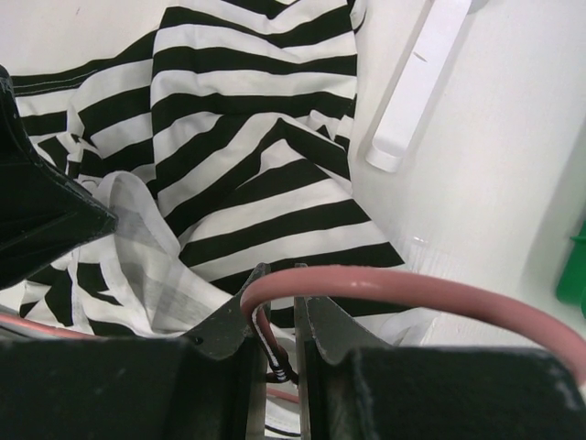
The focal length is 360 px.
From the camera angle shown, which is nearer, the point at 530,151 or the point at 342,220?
the point at 342,220

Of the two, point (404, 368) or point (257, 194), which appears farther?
point (257, 194)

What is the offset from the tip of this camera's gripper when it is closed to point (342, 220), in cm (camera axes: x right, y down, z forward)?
(4.1, -2.2, 12.2)

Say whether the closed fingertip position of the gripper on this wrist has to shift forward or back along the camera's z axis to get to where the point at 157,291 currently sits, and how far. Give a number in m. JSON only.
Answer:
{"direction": "forward", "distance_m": 0.097}

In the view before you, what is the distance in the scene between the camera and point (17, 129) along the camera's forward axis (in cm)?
13.5

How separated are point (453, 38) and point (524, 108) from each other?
8.6cm

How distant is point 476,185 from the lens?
30.1 cm

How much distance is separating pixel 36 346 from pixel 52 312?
10.24 inches

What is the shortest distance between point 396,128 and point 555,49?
0.162 metres

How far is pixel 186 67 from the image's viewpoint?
269mm

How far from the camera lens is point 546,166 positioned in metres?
0.300

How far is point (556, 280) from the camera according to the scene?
0.960 ft

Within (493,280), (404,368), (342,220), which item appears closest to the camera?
(404,368)

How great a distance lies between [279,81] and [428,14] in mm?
140

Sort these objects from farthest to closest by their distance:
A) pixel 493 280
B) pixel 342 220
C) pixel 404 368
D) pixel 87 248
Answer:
pixel 493 280
pixel 342 220
pixel 87 248
pixel 404 368

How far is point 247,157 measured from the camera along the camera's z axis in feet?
0.939

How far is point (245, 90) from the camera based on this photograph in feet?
0.912

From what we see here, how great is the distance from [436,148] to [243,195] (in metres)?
0.171

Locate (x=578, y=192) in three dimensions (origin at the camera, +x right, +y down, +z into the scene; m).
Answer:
(0.239, -0.025, 0.297)

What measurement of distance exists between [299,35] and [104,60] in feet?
0.573

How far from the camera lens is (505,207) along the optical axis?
0.299 metres

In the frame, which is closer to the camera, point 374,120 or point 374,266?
point 374,266

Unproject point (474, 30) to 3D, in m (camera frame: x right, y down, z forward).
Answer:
(0.160, -0.169, 0.312)

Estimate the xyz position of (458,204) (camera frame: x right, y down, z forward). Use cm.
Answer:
(13.9, -1.5, 30.1)

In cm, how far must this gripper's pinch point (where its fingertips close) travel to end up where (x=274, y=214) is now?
11.9

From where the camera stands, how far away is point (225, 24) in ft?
0.954

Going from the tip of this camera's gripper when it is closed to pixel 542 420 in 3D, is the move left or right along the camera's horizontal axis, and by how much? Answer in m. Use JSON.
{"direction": "right", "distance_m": 0.025}
